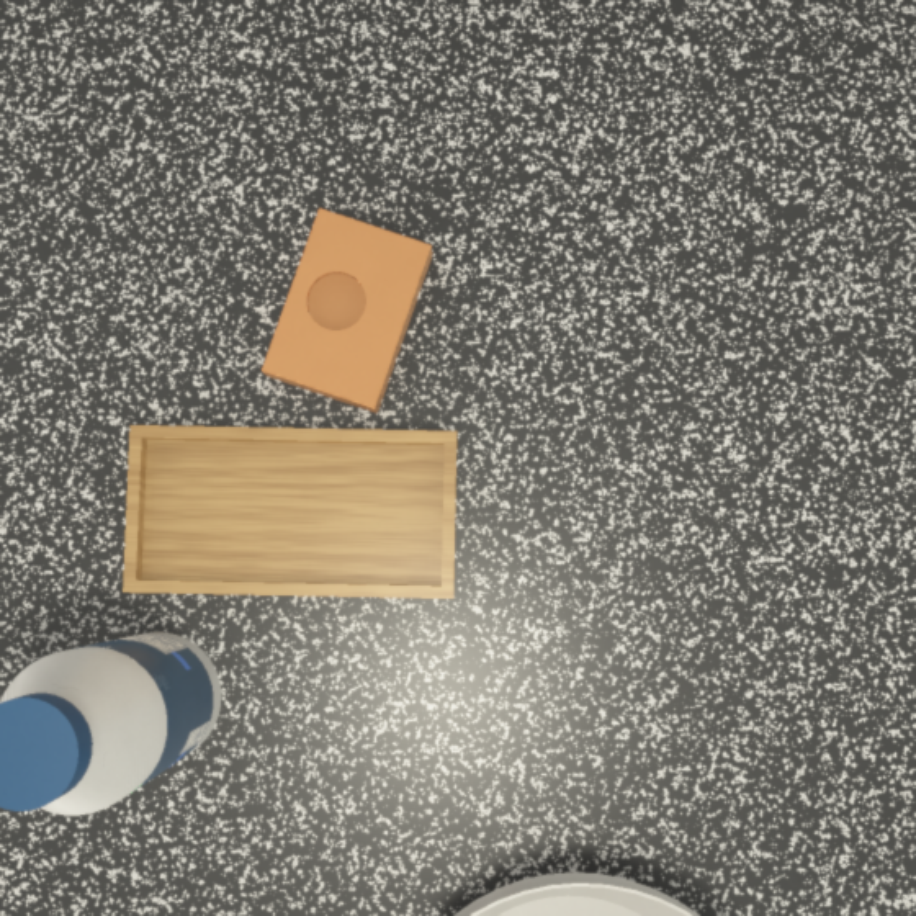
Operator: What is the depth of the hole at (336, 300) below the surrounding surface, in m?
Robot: 0.004 m
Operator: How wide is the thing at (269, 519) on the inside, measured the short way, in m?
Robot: 0.054 m
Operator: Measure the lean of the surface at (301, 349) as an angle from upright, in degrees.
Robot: 90 degrees
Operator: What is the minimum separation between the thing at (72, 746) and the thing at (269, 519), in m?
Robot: 0.015 m
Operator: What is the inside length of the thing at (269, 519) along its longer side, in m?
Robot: 0.115 m
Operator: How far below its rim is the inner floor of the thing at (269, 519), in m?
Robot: 0.008 m
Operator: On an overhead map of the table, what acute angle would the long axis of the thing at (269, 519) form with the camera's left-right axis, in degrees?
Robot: 1 degree
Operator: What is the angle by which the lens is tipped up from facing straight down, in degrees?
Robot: 5 degrees
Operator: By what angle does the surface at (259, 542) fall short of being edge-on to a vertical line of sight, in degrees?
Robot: 90 degrees
